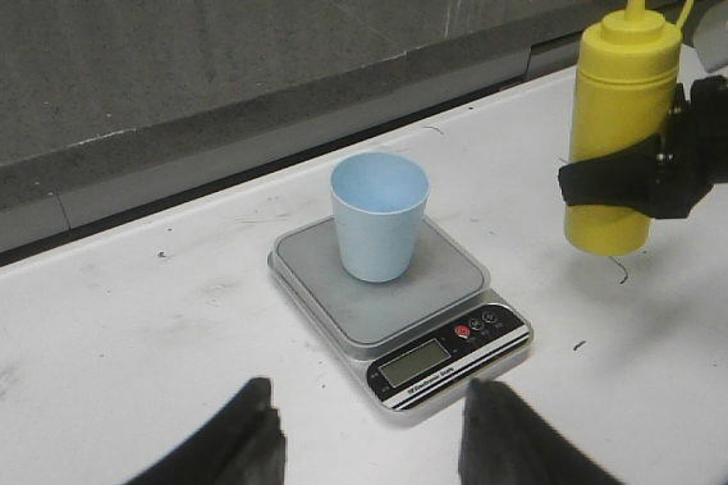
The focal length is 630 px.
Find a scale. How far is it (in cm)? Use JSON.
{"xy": [431, 329], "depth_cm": 49.0}
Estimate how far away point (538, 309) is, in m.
0.545
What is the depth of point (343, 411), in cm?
46.0
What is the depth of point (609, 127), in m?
0.410
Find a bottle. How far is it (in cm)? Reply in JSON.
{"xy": [630, 51], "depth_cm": 37.9}
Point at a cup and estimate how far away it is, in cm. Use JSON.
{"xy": [380, 188], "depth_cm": 50.1}
